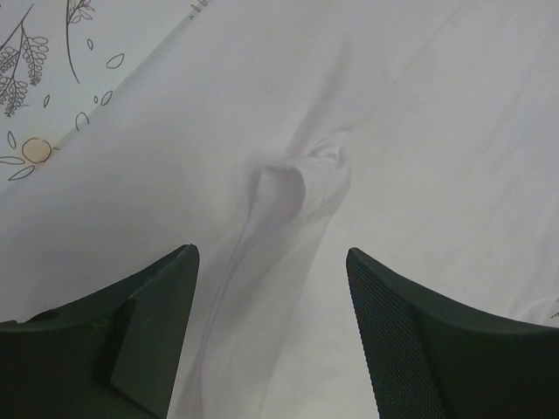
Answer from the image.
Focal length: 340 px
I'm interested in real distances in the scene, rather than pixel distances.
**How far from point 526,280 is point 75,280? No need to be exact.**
approx. 33 centimeters

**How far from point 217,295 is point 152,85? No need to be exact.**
approx. 11 centimeters

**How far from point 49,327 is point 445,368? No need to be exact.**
approx. 7 centimeters

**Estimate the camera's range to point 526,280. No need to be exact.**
approx. 28 centimeters

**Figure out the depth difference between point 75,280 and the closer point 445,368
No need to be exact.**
approx. 9 centimeters

